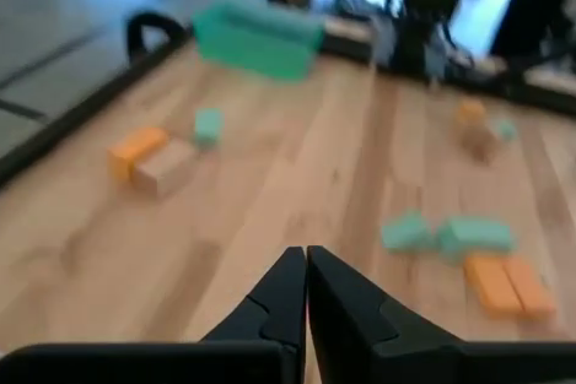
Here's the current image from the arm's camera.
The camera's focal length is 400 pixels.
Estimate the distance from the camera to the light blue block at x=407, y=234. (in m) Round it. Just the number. 0.39
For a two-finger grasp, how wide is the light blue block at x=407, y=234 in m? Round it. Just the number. 0.05
